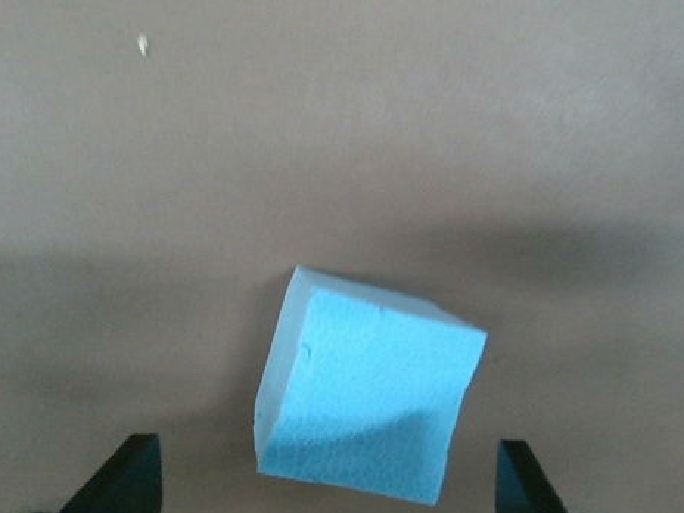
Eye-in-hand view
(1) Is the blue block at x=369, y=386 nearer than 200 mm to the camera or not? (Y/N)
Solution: Y
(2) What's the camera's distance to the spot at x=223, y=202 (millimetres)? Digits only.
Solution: 216
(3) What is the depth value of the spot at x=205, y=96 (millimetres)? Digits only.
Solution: 212
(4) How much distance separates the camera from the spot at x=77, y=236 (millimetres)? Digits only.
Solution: 209
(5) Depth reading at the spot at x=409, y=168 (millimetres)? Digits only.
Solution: 227
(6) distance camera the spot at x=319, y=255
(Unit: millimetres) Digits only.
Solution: 223
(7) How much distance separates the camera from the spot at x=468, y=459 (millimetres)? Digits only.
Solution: 241
